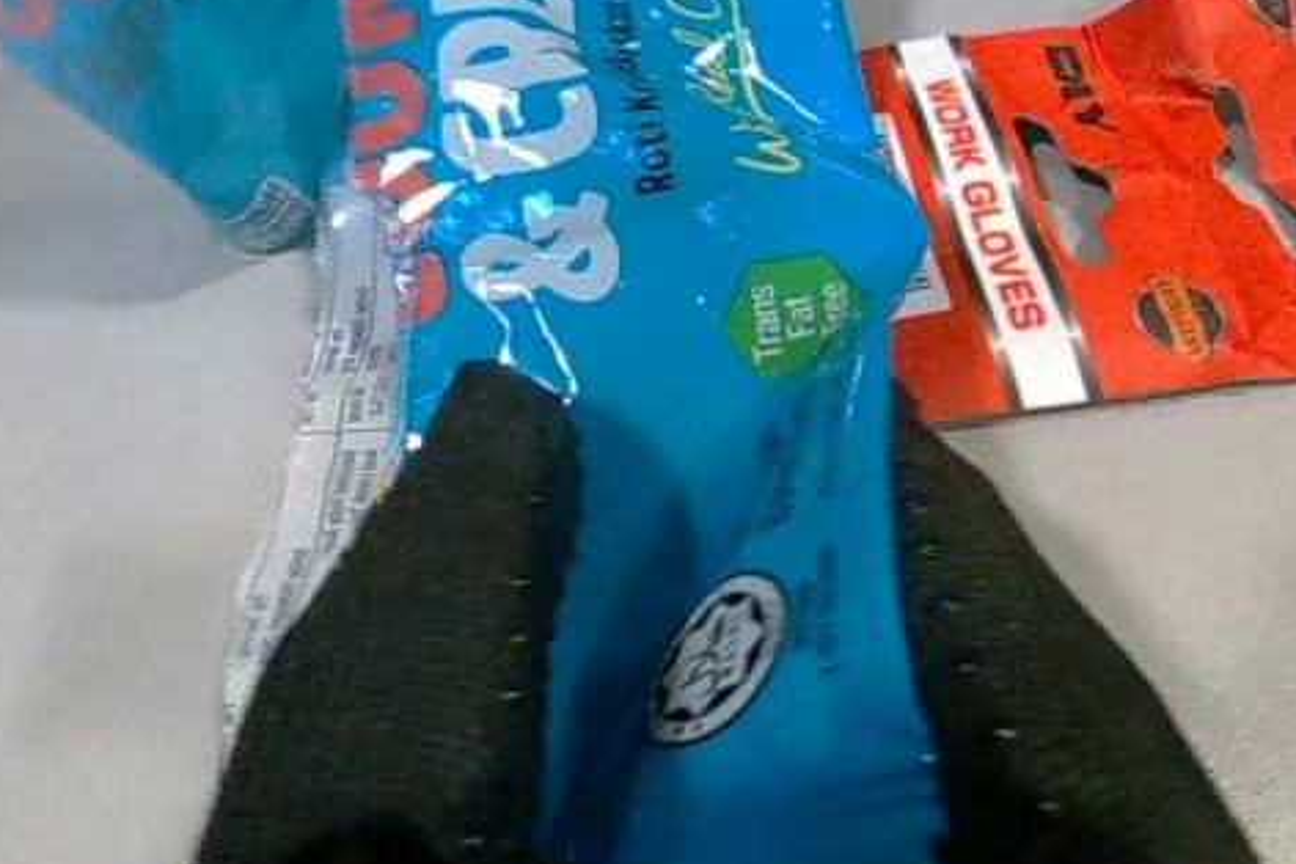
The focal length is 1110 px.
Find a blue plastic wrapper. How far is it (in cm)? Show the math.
Location: (612, 127)
Opposite edges: (407, 362), (919, 231)
Span in pixels = √((919 − 407)² + (362 − 231)²) = 528 px
Physical span ≈ 5.6 cm
Depth = focal length × physical span ÷ span in pixels = 1110 × 5.6 ÷ 528 = 11.8 cm
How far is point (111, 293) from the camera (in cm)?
13.3
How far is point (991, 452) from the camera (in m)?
0.100
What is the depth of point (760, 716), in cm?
6.7
